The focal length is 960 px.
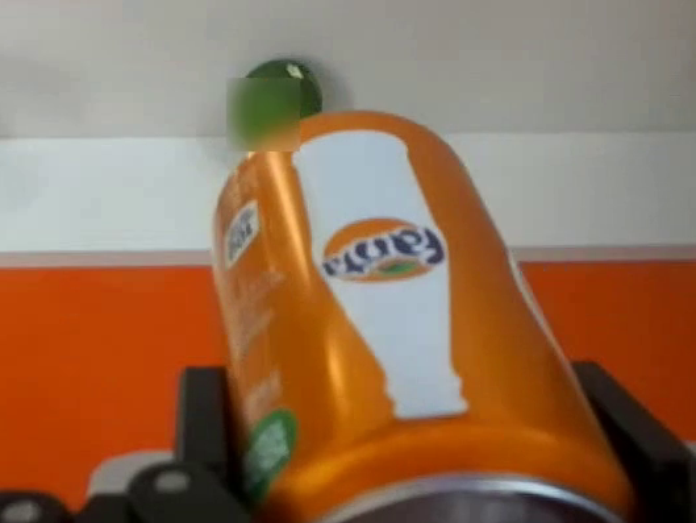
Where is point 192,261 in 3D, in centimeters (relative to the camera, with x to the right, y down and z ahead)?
(-10.4, 0.0, 63.1)

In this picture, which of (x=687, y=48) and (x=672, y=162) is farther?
(x=672, y=162)

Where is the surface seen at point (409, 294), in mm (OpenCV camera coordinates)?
(9, 5, 146)

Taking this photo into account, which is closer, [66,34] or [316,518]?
[316,518]

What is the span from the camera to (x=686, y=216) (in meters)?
0.687

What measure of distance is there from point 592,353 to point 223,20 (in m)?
0.314

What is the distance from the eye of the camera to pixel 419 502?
12.2 centimetres

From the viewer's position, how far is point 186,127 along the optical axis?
67.4cm

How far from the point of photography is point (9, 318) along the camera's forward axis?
1.938 feet

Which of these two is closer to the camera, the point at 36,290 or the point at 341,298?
the point at 341,298

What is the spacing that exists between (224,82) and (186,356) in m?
0.188

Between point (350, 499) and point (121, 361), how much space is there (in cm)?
48.2

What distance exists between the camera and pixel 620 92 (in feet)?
2.275

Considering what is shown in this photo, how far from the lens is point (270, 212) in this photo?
0.554ft

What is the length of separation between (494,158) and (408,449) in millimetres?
590

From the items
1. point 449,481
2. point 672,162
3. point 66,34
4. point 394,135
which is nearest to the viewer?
point 449,481

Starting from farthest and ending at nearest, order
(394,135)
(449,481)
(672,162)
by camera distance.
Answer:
(672,162)
(394,135)
(449,481)

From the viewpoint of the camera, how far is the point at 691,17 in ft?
2.124

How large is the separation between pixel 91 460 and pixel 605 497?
0.458m

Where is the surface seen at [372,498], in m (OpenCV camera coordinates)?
(0.003, 0.030, 0.122)

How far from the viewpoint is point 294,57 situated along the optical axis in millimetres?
637

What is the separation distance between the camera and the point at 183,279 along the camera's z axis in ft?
2.051

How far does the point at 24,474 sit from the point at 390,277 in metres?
0.442
